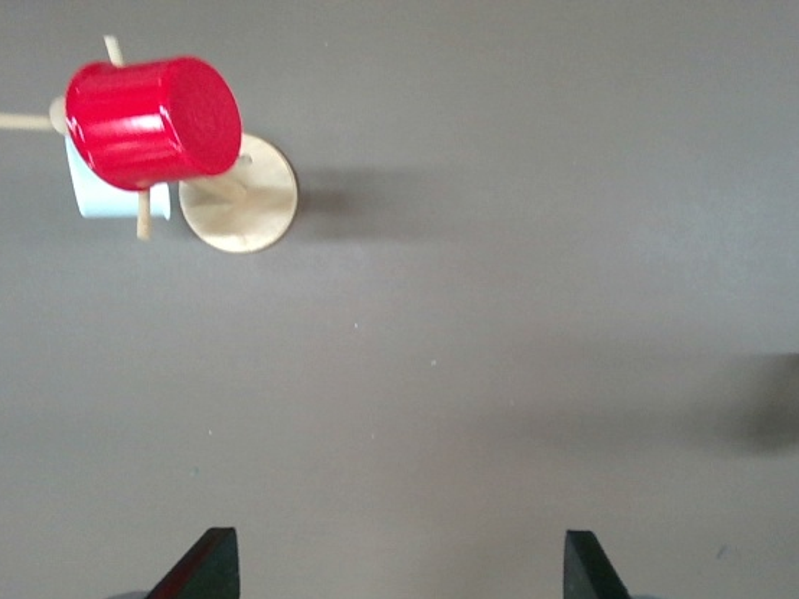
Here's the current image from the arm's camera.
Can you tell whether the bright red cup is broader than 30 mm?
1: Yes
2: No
1
